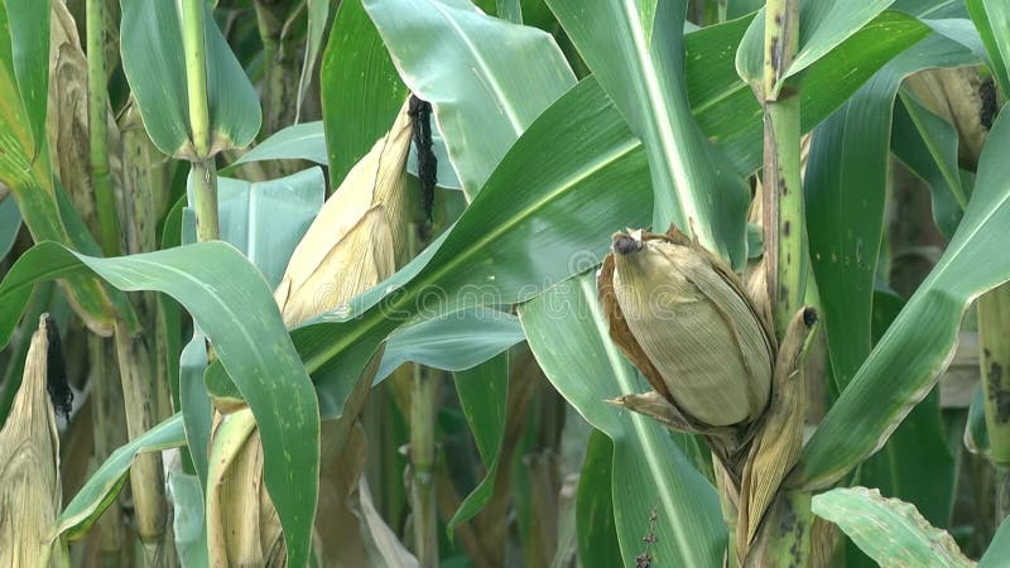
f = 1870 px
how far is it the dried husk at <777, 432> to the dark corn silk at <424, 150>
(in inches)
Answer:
12.5 inches.
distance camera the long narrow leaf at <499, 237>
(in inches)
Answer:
43.5 inches.
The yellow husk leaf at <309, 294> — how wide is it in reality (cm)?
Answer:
6.1 centimetres.
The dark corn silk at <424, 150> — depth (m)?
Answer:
1.168 metres.
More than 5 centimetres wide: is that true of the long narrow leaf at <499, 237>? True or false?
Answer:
True.
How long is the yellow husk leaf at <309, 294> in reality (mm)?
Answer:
295 millimetres.
